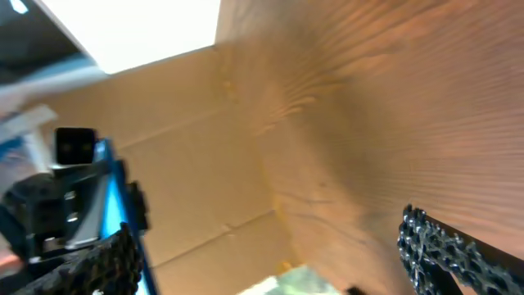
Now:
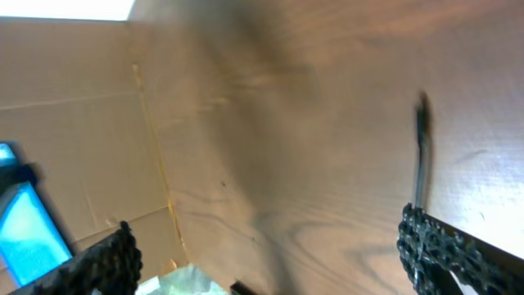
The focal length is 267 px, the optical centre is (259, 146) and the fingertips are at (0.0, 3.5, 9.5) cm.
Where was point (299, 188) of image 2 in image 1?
[407, 185]
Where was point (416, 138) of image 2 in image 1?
out of view
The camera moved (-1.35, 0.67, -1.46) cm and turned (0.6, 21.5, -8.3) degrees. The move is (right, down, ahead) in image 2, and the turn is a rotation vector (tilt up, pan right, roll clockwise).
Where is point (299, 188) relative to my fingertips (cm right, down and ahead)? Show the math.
In image 1: (407, 185)
Lens distortion: small, but the shift is too small to rely on once the turn is undone
Estimated depth ≈ 35.1 cm
Right of the camera = (x − centre x) × depth ÷ focal length = (299 − 259) × 35.1 ÷ 267 = 5.3 cm
Down from the camera = (y − centre y) × depth ÷ focal length = (188 − 146) × 35.1 ÷ 267 = 5.5 cm
From the fingertips = (right, down, depth) − fingertips = (5.3, 5.5, 35.1) − (0.0, 3.5, 9.5) = (5.3, 2.0, 25.6) cm
Between the fingers? no
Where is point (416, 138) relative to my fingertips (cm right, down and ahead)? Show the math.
In image 1: out of view, so can't triangulate
Estimated depth ≈ 21.8 cm
Right of the camera ≈ 13.0 cm
Down from the camera ≈ -0.7 cm
From the fingertips = (right, down, depth) − fingertips = (13.0, -0.7, 21.8) − (0.0, 3.5, 9.5) = (13.0, -4.2, 12.3) cm
Between the fingers? no
